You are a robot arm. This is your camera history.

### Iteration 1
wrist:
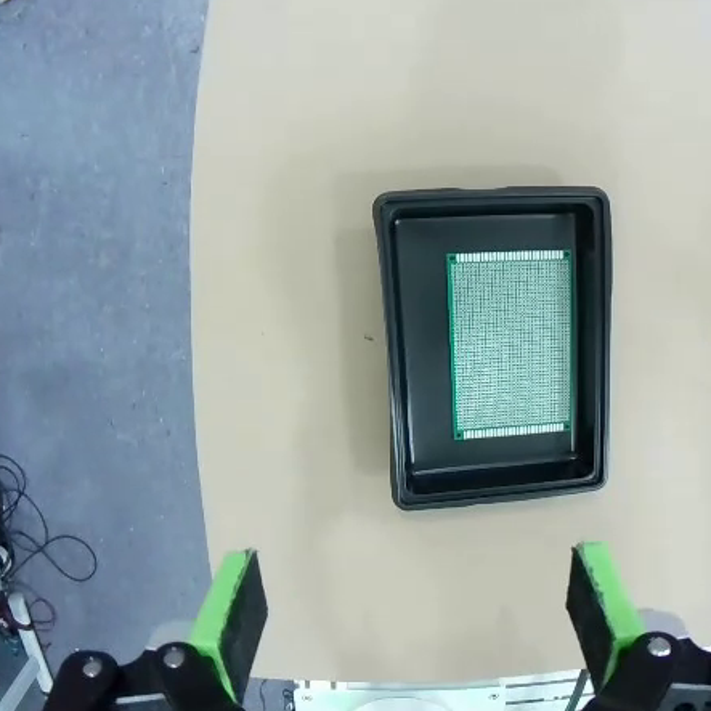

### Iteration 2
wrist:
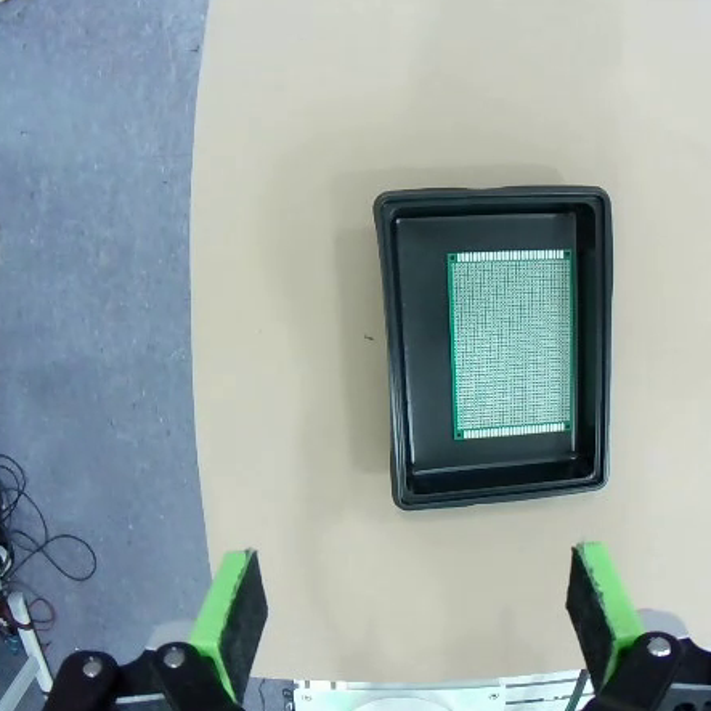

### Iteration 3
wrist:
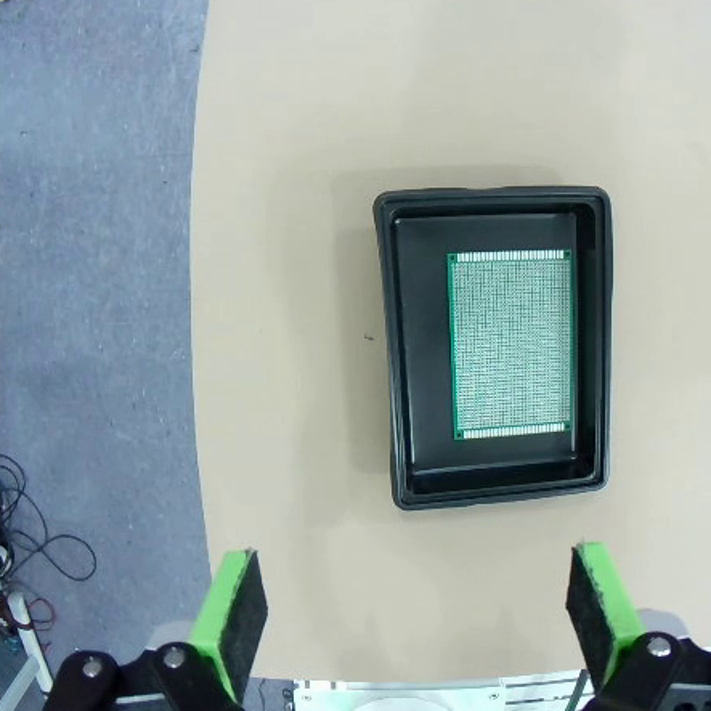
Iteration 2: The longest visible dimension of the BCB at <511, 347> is 0.119 metres.
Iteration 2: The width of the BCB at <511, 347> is 0.079 metres.
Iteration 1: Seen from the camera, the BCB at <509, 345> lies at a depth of 0.361 metres.
